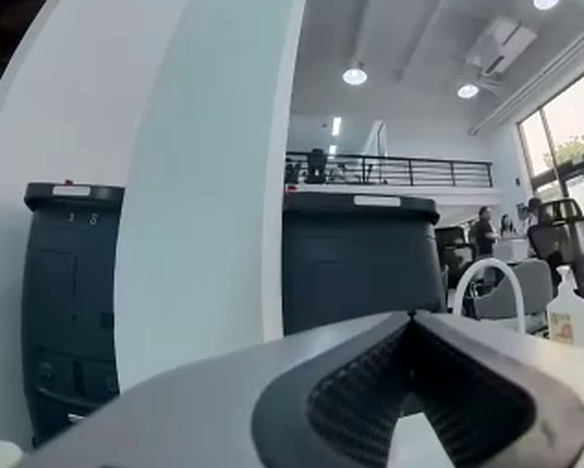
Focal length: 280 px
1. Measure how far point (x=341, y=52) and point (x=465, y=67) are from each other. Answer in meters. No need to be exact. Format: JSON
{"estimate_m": 2.6}
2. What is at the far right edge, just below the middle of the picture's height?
It is a pale pump-style bottle with a label, next to the chairs.
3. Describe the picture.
A wrist or gripper camera looks out over a bright, high-ceilinged indoor space with large dark bins, a pale panel, office chairs, a few people and a railed upper level.
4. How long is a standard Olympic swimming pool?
50 metres
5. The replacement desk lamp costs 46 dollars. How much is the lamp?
46 dollars
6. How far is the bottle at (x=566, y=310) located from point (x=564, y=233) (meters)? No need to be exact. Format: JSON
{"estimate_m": 1.5}
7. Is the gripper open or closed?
The gripper looks open, with a gap between its dark fingers.
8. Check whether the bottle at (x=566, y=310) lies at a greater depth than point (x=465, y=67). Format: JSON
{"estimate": false}
